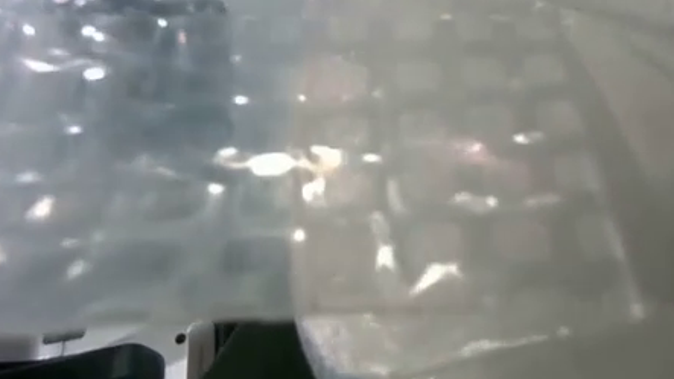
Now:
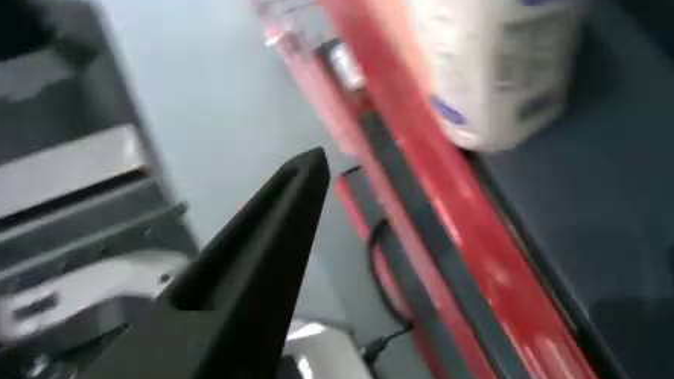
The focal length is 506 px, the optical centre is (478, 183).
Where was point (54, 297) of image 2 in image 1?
[81, 323]
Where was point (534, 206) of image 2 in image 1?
out of view
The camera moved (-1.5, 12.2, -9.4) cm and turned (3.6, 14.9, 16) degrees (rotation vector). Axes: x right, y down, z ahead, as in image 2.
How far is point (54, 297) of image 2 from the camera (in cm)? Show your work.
Match in image 1: (81, 323)
Lens distortion: small
Without the rotation = (81, 323) rotated by (-3.6, -14.9, -16) degrees = (-125, 567)
Parallax in y = 567 - 297 = 270 px
Pixels from centre = 567 - 183 = 384 px
Depth = (focal length * move down - pixels from centre * move ahead) / parallax = (506 * 12.2 - 384 * (-9.4)) / 270 = (6173.2 - (-3609.6)) / 270 = 9782.8 / 270 = 36.2 cm
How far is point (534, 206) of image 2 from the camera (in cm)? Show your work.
Match in image 1: out of view, so can't triangulate
Depth: about 26.2 cm
